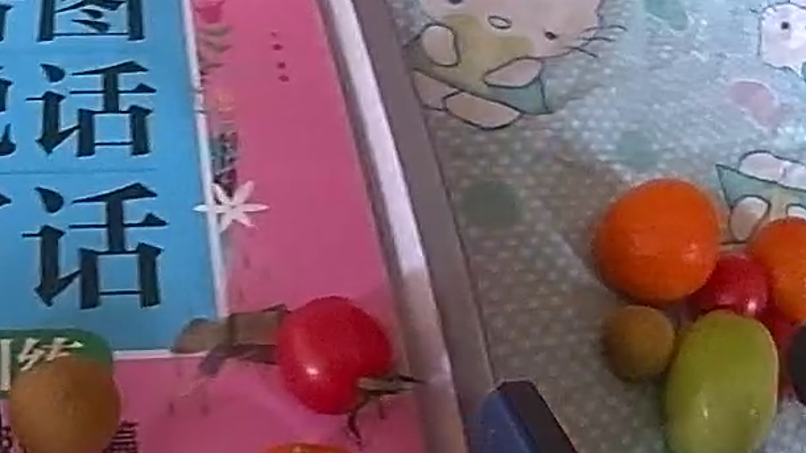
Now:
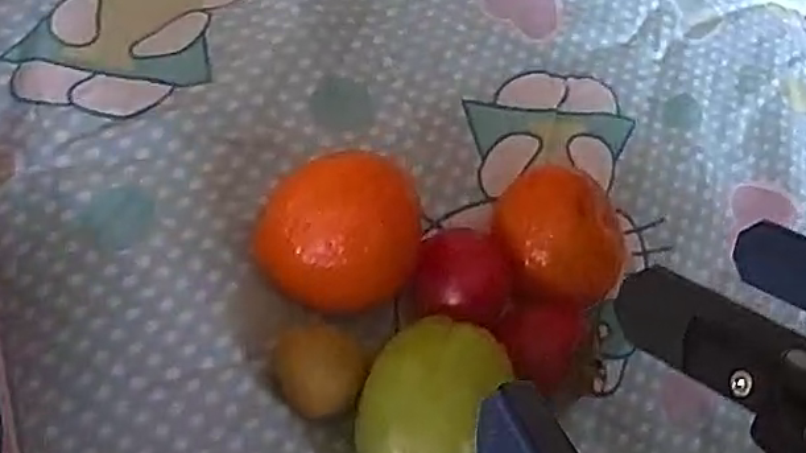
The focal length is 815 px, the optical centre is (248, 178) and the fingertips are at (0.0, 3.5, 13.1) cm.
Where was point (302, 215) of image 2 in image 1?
[639, 224]
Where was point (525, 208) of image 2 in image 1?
[787, 246]
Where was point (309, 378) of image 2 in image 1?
[637, 348]
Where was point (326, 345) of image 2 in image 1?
[653, 325]
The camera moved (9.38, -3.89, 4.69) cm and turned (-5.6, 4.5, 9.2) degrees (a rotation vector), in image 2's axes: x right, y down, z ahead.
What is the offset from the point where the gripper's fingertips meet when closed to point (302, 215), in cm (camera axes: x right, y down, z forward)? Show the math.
Match in image 1: (639, 224)
Lens distortion: too large to triangulate
Depth by eye ~ 20.2 cm
Right of the camera = (x - centre x) * depth / focal length = (302 - 248) * 20.2 / 815 = 1.3 cm
Down from the camera = (y - centre y) * depth / focal length = (215 - 178) * 20.2 / 815 = 0.9 cm
From the fingertips = (right, down, depth) - fingertips = (1.3, 0.9, 20.2) - (0.0, 3.5, 13.1) = (1.3, -2.6, 7.1) cm
Would the fingertips close on that exact spot? no
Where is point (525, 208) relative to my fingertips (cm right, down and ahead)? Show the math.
Match in image 1: (787, 246)
Lens distortion: too large to triangulate
Depth by eye ~ 21.7 cm
Right of the camera ~ 7.7 cm
Down from the camera ~ 0.8 cm
From the fingertips = (right, down, depth) - fingertips = (7.7, 0.8, 21.7) - (0.0, 3.5, 13.1) = (7.7, -2.7, 8.6) cm
Would the fingertips close on that exact spot? no
